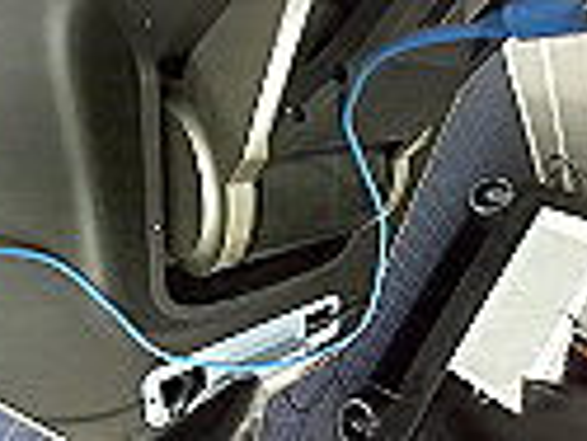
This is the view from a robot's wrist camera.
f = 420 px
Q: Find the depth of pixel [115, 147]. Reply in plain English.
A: In camera coordinates, pixel [115, 147] has a depth of 0.268 meters.
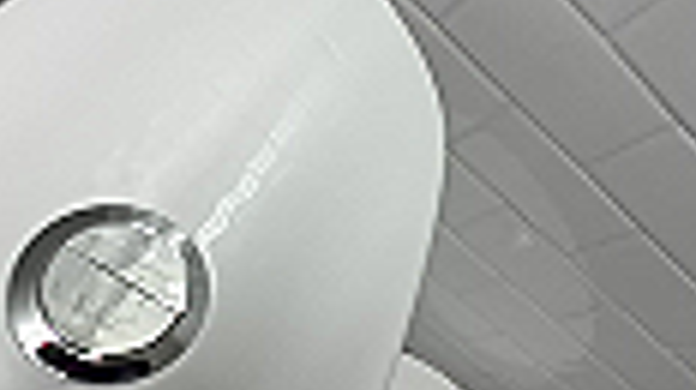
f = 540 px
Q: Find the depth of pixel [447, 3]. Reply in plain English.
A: In camera coordinates, pixel [447, 3] has a depth of 0.381 meters.
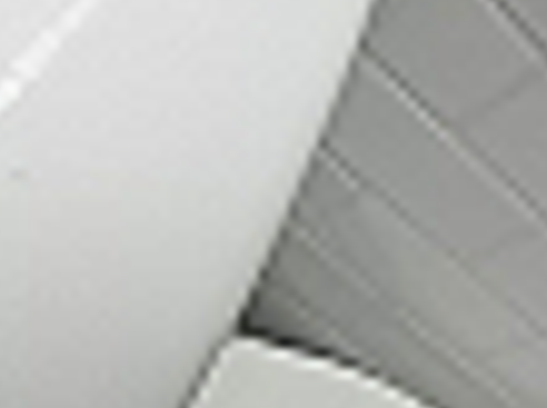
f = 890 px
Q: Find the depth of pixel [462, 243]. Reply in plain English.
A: In camera coordinates, pixel [462, 243] has a depth of 0.533 meters.
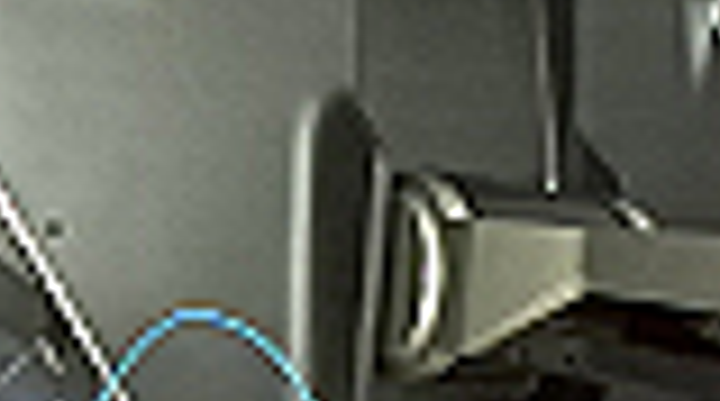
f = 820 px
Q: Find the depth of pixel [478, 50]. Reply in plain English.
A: In camera coordinates, pixel [478, 50] has a depth of 0.640 meters.
